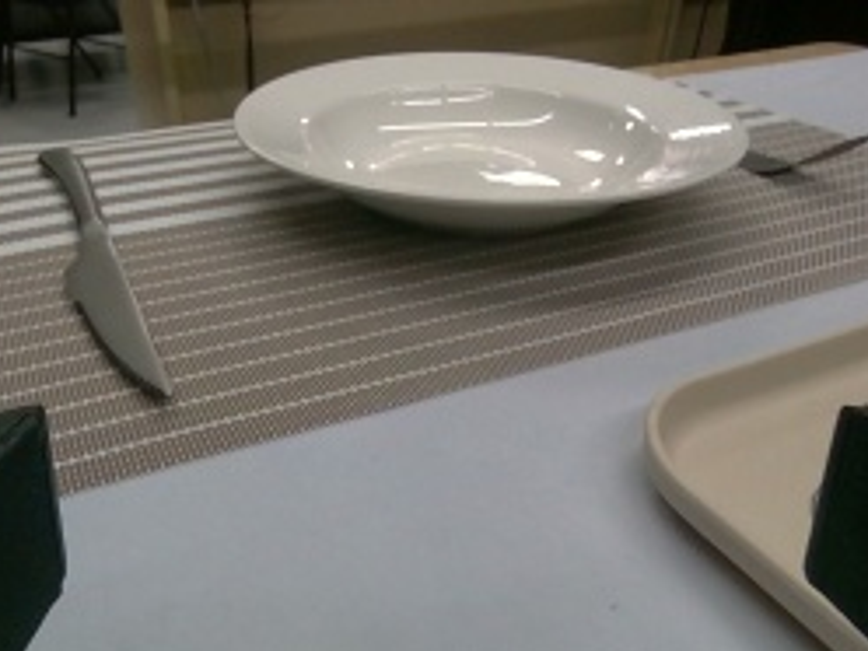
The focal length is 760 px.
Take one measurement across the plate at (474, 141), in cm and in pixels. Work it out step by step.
Actual span ~ 19.6 cm
Edge pixels: (243, 141), (747, 141)
Apparent span = 747 - 243 = 504 px
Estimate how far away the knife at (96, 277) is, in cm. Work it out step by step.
Actual span ~ 2.0 cm
Edge pixels: (69, 288), (121, 267)
Apparent span = sqrt((121 - 69)**2 + (288 - 267)**2) = 56 px
Distance from the camera = focal length * actual span / apparent span = 760 * 2.0 / 56 = 27.1 cm
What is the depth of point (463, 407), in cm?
21.6
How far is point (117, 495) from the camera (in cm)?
18.7
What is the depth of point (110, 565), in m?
0.169
